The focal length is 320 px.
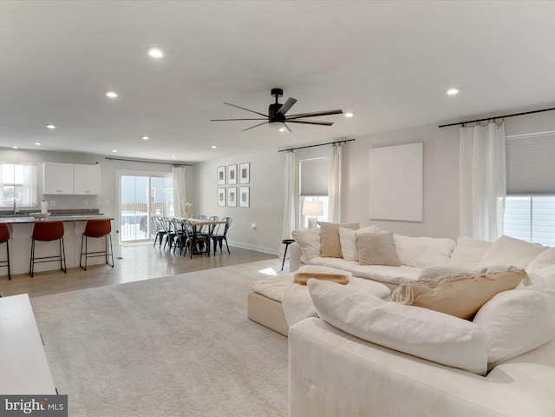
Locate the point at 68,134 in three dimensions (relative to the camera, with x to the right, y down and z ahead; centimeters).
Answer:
(-394, -140, 599)

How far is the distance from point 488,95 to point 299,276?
3103mm

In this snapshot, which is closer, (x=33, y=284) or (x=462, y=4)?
(x=462, y=4)

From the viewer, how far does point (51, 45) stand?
8.41ft

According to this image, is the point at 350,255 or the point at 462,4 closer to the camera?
the point at 462,4

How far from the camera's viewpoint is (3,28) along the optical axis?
230 cm

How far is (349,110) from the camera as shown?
442cm

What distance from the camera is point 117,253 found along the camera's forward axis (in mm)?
7641

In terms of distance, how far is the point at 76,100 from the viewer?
395 centimetres

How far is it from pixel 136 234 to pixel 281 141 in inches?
223

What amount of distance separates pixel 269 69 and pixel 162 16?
112 centimetres

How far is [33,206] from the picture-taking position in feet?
25.5

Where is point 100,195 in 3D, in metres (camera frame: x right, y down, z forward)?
(-4.94, -0.35, 8.84)

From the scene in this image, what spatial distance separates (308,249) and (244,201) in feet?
14.1

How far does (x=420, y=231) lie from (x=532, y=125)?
209 cm

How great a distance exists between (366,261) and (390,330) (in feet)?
9.85

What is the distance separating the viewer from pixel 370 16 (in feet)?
7.06

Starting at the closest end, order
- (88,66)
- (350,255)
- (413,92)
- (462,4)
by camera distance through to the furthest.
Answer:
(462,4) < (88,66) < (413,92) < (350,255)

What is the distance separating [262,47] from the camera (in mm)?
2594

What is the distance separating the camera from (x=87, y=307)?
3.73 meters

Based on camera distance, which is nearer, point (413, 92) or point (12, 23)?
point (12, 23)

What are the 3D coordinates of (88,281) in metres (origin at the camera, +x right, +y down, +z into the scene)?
(-2.99, 1.14, 5.00)

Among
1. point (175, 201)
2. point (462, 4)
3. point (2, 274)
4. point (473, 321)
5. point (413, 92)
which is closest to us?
point (473, 321)
